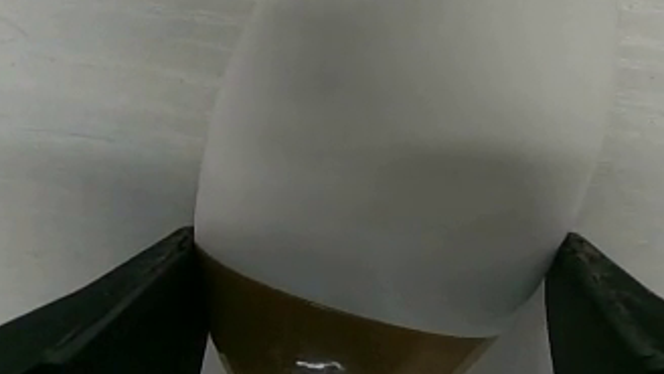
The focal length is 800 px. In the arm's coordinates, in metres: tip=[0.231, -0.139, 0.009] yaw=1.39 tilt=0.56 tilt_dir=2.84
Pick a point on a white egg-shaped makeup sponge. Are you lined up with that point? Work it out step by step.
White egg-shaped makeup sponge: pixel (409, 120)
Where the gripper would land: (377, 248)
Offset right in the image ≈ 0.007 m
Offset up in the image ≈ 0.026 m
Image right, in the arm's axes = (cos(yaw), sin(yaw)) = (cos(1.39), sin(1.39)) = (0.180, 0.984)
Image up, in the arm's axes = (-sin(yaw), cos(yaw)) = (-0.984, 0.180)
Move = offset right × image right + offset up × image up = 0.007 × (0.180, 0.984) + 0.026 × (-0.984, 0.180) = (-0.024, 0.012) m
Goal = tip + move = (0.231, -0.139) + (-0.024, 0.012) = (0.207, -0.127) m
Distance to move = √((-0.024)² + 0.012²) = 0.027 m
Lined up (within 0.02 m)? 0.027 ≥ 0.02, so no
